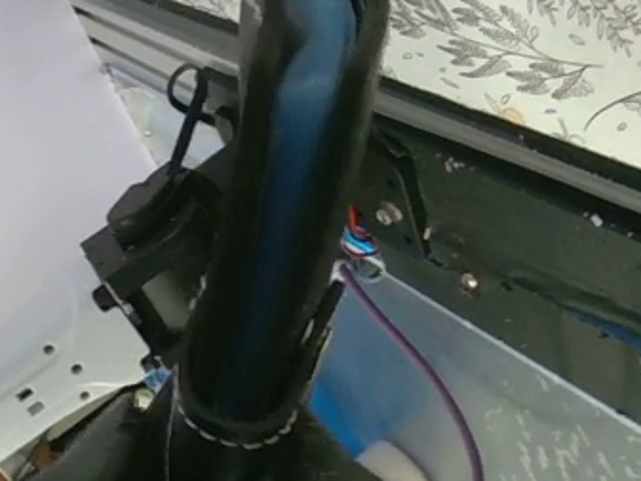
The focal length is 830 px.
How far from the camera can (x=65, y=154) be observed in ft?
2.455

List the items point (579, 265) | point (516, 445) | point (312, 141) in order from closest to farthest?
point (312, 141)
point (579, 265)
point (516, 445)

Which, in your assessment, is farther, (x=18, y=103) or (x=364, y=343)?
(x=18, y=103)

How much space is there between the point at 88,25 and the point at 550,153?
0.486 m

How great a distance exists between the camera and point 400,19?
353mm

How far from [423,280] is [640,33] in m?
0.238

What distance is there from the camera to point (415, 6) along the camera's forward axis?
33.9 centimetres

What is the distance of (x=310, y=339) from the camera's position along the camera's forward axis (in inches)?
4.57

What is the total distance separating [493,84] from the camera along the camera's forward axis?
1.090 feet

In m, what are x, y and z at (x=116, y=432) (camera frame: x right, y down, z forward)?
(-0.029, 0.028, 0.114)

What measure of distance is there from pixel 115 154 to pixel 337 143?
2.345 ft

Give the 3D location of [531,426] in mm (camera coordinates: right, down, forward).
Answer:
(122, 110, 496)

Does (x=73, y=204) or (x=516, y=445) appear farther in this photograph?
(x=73, y=204)

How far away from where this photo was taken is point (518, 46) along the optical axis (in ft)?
1.015

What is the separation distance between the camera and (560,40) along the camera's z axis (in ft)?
0.957

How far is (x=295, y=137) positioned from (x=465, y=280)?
0.346 m

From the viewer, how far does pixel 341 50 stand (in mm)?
94

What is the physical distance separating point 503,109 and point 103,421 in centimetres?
25.4

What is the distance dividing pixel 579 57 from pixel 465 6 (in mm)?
49

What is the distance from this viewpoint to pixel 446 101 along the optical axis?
370mm

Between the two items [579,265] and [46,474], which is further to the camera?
[579,265]

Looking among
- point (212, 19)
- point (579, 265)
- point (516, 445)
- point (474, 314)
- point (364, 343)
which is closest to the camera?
point (579, 265)

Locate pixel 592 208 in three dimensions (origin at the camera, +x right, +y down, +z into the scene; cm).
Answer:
(10.4, -1.2, 33.6)
